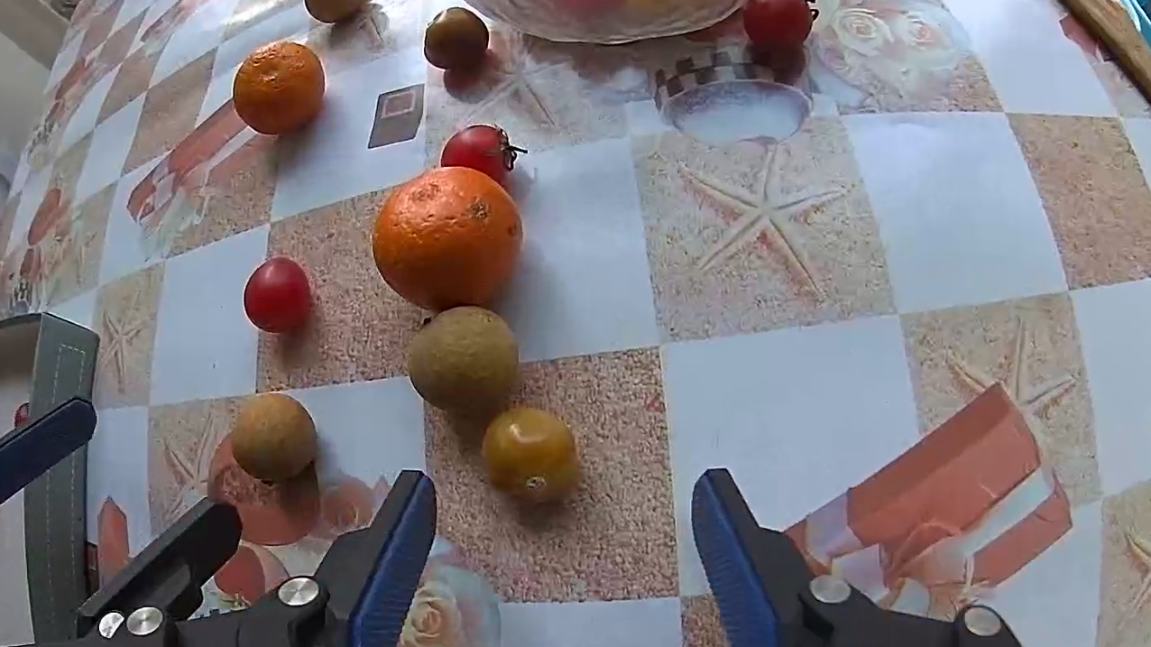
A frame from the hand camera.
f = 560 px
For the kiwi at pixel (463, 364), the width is 27 mm.
